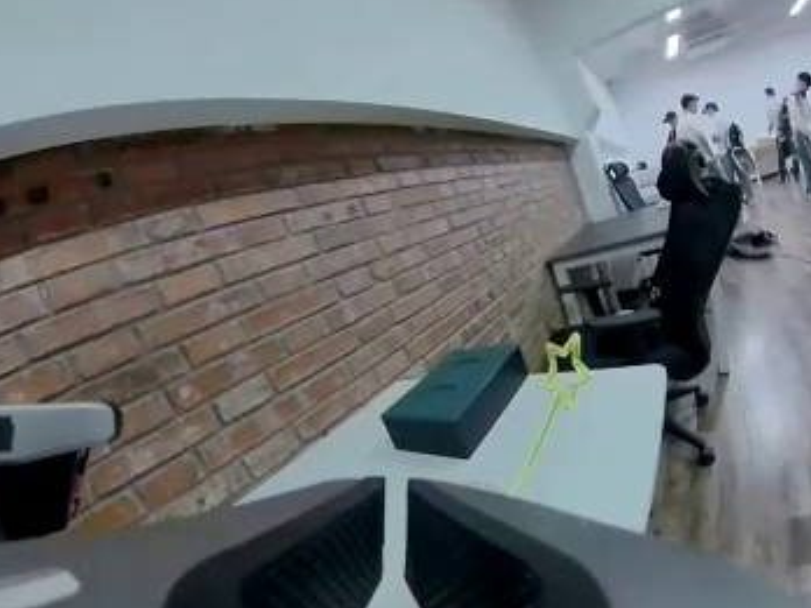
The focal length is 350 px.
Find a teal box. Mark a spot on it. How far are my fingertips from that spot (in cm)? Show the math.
Where the fingertips would meet: at (377, 473), depth ≈ 10.7 cm
Teal box: at (455, 397), depth ≈ 52.0 cm
Ahead = object depth - fingertip depth = 52.0 - 10.7 = 41.3 cm
Right of the fingertips ≈ 9.3 cm
Down from the fingertips ≈ 8.2 cm
Distance = √(ahead² + right² + down²) = √(41.3² + 9.3² + 8.2²) = 43.1 cm
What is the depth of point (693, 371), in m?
1.005
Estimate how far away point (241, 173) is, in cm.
68.1
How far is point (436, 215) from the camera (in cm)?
113.4
